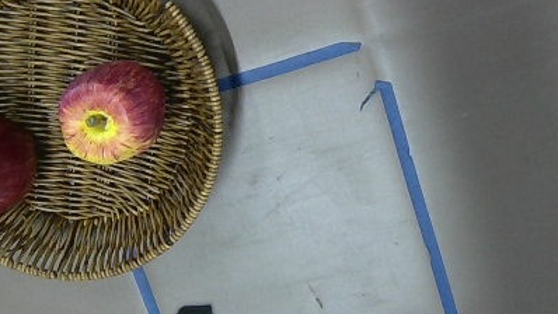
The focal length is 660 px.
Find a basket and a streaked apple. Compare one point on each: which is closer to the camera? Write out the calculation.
Basket: pixel (16, 16), depth ≈ 48.3 cm
Streaked apple: pixel (112, 104), depth ≈ 42.6 cm
Depths: 42.6 < 48.3
Closer: streaked apple
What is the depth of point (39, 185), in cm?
51.2
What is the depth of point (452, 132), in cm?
48.9
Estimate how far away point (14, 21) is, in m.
0.484
